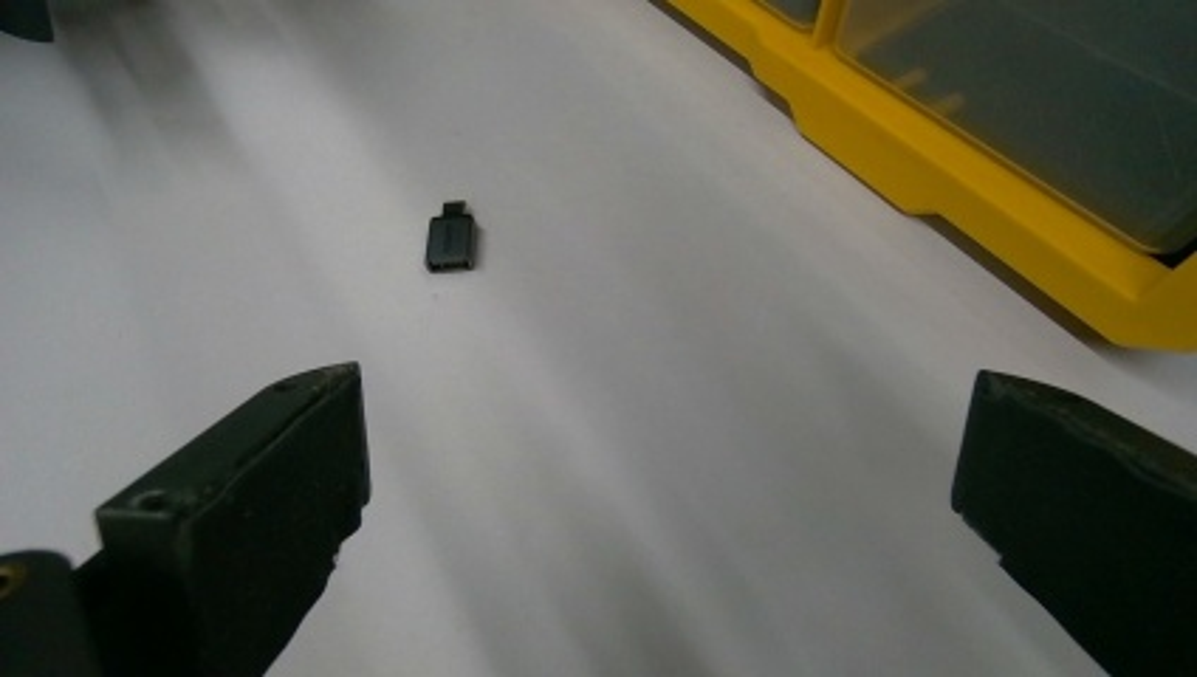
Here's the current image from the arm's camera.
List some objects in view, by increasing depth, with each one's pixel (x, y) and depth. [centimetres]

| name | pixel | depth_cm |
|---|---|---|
| yellow plastic organizer case | [1060, 139] | 16.1 |
| black USB adapter | [453, 235] | 19.5 |

